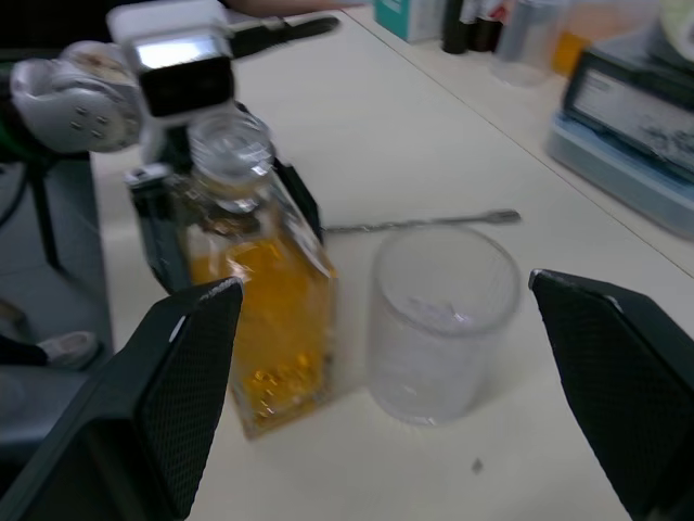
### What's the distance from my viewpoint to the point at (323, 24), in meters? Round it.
About 0.22 m from the camera.

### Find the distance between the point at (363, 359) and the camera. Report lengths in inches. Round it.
Roughly 11 in.

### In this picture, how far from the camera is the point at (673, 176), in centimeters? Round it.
The point at (673, 176) sits about 35 cm away.

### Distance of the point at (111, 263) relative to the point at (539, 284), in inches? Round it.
About 12 in, straight-line.

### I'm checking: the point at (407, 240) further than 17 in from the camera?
no

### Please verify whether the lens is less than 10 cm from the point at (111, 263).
no

